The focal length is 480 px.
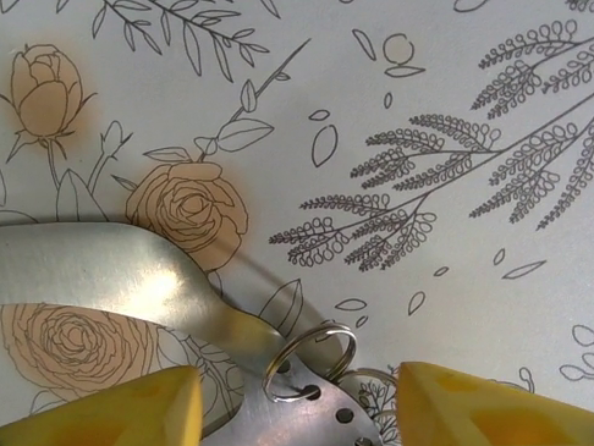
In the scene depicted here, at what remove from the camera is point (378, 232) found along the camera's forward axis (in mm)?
103

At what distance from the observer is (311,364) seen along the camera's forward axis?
4.44 inches

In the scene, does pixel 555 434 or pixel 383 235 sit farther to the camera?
pixel 383 235

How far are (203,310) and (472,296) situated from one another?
2.38 inches

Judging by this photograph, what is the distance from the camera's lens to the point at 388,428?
116 millimetres

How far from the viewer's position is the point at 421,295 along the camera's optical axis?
0.11 m

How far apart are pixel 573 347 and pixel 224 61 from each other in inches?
3.87

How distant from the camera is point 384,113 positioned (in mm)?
95

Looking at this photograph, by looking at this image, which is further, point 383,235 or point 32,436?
point 383,235

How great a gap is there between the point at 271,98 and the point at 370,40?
0.88 inches

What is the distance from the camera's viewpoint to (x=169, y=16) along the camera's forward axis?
0.305 ft

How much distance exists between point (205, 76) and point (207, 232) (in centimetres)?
3.3

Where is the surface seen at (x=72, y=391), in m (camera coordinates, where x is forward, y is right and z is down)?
(0.120, -0.056, 0.042)

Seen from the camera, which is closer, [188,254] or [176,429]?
[176,429]

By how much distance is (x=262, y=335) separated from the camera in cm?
11.1

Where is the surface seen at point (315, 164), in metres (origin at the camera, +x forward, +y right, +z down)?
(0.099, 0.004, -0.012)

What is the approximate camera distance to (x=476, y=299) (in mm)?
105

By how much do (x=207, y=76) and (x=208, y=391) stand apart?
2.91 inches

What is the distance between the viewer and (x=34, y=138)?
102 mm

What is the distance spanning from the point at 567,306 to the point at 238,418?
80mm

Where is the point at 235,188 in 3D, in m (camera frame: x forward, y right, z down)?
(0.102, -0.013, -0.007)
